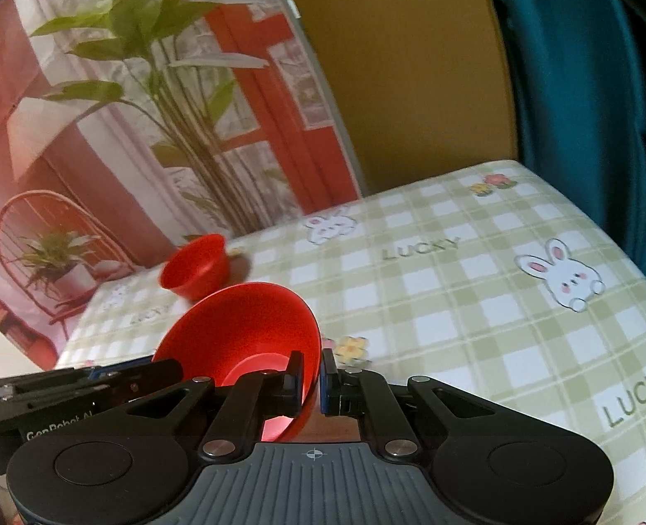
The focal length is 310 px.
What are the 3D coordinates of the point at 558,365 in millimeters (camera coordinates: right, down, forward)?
(200, 81, 194)

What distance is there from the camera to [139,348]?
396 millimetres

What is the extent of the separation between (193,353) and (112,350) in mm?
365

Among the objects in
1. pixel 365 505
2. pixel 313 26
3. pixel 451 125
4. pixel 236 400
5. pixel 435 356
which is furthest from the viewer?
pixel 451 125

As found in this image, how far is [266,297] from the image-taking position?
7.37 inches

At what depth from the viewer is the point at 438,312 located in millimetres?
284

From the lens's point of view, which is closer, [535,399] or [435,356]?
[535,399]

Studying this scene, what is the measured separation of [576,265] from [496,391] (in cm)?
18.0

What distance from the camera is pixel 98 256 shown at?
605 millimetres

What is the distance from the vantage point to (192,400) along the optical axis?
0.231ft

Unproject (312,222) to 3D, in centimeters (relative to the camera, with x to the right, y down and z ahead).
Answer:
(-1.8, -6.4, 49.8)

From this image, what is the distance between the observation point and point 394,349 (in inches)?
10.70

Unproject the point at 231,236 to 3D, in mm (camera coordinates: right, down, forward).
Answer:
(-187, -55, 614)

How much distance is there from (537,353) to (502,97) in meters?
0.42

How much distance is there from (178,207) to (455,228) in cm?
49.0

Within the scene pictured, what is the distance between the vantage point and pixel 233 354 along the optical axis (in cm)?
19.8

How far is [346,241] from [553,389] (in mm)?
315

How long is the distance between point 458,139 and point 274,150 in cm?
31.5

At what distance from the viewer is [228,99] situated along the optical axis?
0.42 metres

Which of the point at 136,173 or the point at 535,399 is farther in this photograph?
the point at 136,173

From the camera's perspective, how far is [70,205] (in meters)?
0.49

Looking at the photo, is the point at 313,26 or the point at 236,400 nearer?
the point at 236,400

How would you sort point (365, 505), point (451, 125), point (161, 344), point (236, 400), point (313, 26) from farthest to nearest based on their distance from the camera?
point (451, 125), point (313, 26), point (161, 344), point (236, 400), point (365, 505)
